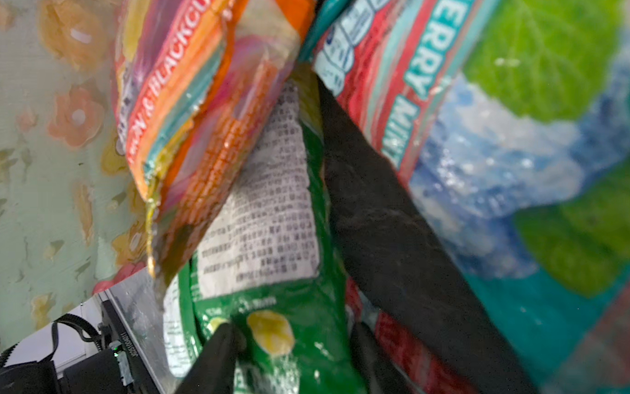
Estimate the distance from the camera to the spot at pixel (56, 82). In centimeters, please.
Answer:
roughly 15.0 cm
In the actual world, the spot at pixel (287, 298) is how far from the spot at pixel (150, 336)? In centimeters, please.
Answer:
roughly 30.9 cm
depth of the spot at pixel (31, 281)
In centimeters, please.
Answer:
roughly 16.9 cm
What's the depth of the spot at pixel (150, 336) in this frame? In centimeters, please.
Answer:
roughly 32.1 cm
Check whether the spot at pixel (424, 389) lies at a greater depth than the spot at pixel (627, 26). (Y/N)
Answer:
Y
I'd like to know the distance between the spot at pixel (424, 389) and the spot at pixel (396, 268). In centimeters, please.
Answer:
roughly 3.2 cm
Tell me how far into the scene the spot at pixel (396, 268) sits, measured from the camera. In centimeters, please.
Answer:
roughly 11.0 cm
